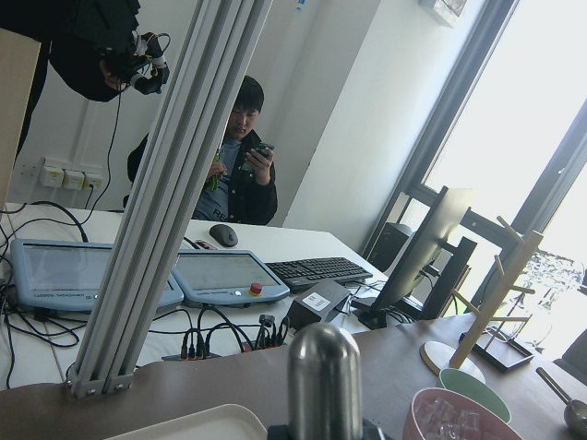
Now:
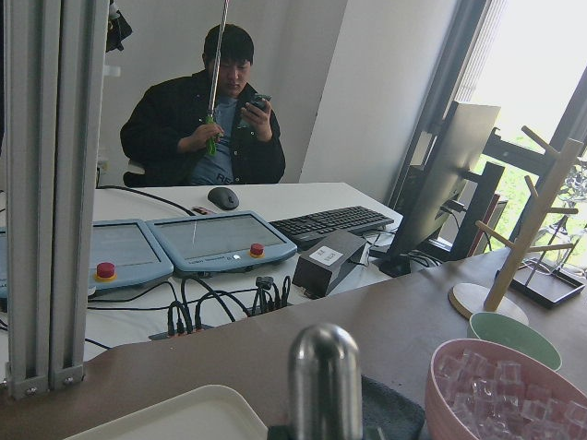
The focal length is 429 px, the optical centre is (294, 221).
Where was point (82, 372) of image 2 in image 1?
[130, 380]
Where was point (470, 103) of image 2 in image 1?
[456, 187]
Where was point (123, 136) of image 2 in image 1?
[129, 162]
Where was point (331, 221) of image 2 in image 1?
[319, 269]
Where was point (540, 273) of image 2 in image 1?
[498, 340]
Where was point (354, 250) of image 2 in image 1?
[340, 299]
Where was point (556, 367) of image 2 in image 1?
[507, 421]
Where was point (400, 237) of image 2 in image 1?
[384, 294]
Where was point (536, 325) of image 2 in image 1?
[491, 385]
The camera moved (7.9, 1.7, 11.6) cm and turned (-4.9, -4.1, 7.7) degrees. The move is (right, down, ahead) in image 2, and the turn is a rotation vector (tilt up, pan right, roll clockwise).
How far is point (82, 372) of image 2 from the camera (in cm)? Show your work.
Same point in image 1: (130, 380)
Lens distortion: small
Corrected for the turn = (130, 380) rotated by (4.9, 4.1, -7.7) degrees = (187, 354)
Disparity in x = 187 − 82 = 105 px
Pixels from centre = 187 − 294 = -107 px
Depth = (focal length × move right − pixels from centre × move ahead) / disparity = (429 × 7.9 − (-107) × 11.6) / 105 = (3389.1 − (-1241.2)) / 105 = 4630.3 / 105 = 44.1 cm
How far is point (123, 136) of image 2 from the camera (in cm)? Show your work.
Same point in image 1: (129, 162)
Lens distortion: small
Corrected for the turn = (129, 162) rotated by (4.9, 4.1, -7.7) degrees = (153, 147)
Disparity in x = 153 − 123 = 30 px
Pixels from centre = 153 − 294 = -141 px
Depth = (focal length × move right − pixels from centre × move ahead) / disparity = (429 × 7.9 − (-141) × 11.6) / 30 = (3389.1 − (-1635.6)) / 30 = 5024.7 / 30 = 167.5 cm
